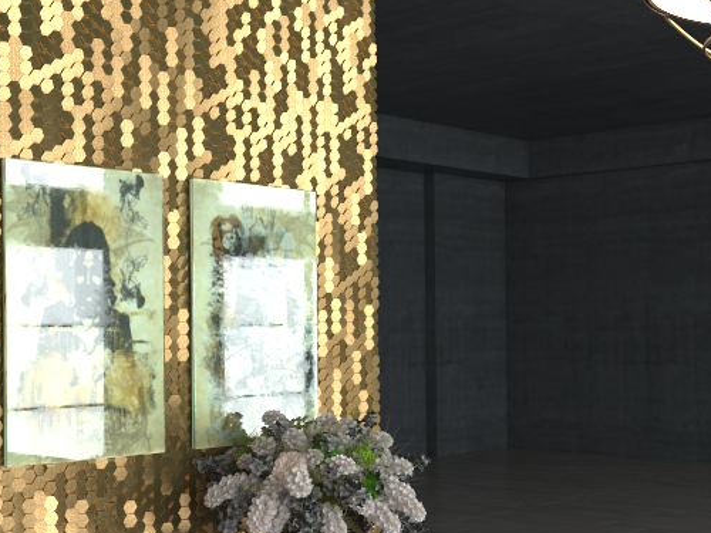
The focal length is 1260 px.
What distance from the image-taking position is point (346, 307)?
5688 mm

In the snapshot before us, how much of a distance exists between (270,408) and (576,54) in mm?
7920

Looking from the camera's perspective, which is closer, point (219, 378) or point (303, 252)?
point (219, 378)

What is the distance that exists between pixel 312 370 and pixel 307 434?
2.01ft

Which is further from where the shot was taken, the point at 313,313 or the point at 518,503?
the point at 518,503

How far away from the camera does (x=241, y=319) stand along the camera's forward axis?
5.15 metres

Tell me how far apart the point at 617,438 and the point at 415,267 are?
3.54m

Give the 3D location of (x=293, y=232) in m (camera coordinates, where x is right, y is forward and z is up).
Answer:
(-0.27, 5.40, 0.14)

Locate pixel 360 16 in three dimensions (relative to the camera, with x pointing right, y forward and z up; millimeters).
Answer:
(21, 5830, 1142)

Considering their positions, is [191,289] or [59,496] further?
[191,289]

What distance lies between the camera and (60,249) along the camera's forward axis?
14.7 ft

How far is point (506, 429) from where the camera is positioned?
18.1 meters

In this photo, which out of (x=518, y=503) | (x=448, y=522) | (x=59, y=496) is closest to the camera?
(x=59, y=496)

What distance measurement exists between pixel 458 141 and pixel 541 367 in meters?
3.50

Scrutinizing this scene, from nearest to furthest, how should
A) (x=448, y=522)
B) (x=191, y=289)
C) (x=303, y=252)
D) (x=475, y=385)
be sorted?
(x=191, y=289) → (x=303, y=252) → (x=448, y=522) → (x=475, y=385)

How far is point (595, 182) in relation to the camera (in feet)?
56.8

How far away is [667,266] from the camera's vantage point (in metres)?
16.6

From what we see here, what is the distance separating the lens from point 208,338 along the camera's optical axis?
501cm

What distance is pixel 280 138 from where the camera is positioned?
542cm

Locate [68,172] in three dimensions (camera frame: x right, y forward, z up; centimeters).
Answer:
(-103, 454, 34)

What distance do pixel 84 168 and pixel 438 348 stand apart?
12645mm

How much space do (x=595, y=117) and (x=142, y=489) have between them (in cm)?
1208

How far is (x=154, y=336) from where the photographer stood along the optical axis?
4.80 metres
